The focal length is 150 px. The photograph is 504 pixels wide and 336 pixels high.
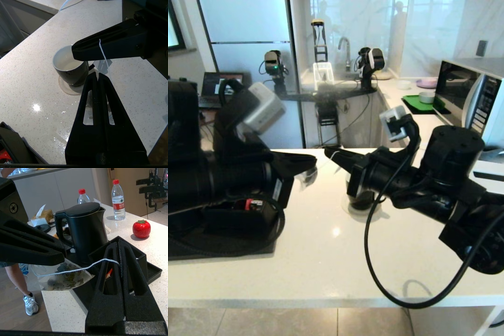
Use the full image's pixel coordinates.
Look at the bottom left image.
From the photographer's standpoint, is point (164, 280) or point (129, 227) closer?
point (164, 280)

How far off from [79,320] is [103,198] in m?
2.482

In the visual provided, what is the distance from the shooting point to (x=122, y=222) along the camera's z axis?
826mm

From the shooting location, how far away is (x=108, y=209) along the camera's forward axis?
1074 millimetres

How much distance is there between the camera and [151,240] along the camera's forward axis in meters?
0.598

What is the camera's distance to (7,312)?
165.3 centimetres

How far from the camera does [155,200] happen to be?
116.3cm

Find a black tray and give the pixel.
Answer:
[149,271]

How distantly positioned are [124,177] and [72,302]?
8.059ft

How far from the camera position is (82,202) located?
0.779 metres

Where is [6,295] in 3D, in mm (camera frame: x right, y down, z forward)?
(-878, 497, 1907)

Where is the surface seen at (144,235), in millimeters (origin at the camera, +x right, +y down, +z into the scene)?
(251, -69, 607)

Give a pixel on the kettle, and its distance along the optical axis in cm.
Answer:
[82,230], 50.0 cm

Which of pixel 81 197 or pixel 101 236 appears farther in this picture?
pixel 81 197

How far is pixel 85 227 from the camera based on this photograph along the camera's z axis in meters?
0.495

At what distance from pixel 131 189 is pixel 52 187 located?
1.268 meters

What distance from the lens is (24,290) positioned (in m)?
1.528

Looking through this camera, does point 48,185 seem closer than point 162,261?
No

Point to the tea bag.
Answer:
[65,278]

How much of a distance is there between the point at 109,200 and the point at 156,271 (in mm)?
2399
